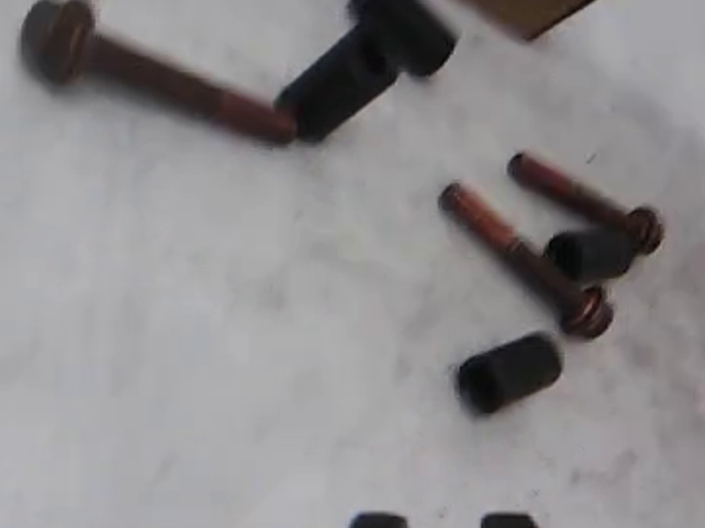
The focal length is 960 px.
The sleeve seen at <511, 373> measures 0.017 m across.
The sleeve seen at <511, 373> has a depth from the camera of 0.279 m.
